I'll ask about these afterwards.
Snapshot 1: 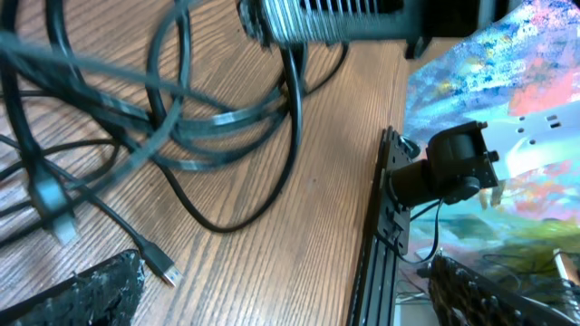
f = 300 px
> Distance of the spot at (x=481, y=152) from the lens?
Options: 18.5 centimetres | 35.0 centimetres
35.0 centimetres
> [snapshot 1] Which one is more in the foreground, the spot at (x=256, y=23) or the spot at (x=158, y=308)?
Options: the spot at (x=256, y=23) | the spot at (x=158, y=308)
the spot at (x=256, y=23)
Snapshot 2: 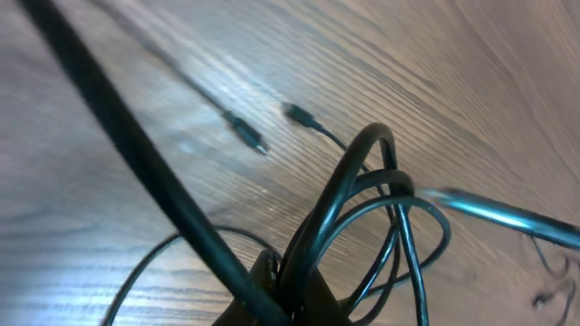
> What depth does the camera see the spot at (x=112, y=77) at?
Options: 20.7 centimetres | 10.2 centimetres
20.7 centimetres
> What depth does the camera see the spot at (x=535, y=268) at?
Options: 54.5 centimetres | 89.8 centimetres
54.5 centimetres
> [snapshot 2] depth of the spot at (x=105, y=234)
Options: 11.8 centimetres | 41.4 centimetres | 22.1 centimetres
22.1 centimetres
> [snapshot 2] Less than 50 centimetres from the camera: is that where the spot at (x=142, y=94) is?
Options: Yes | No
Yes
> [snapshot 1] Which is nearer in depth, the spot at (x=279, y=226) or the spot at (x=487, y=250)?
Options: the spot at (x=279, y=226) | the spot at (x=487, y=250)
the spot at (x=279, y=226)
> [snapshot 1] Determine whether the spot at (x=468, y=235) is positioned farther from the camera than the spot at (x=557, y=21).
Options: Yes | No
Yes
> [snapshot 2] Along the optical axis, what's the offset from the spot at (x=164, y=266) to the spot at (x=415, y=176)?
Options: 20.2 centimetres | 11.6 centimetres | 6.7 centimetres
11.6 centimetres
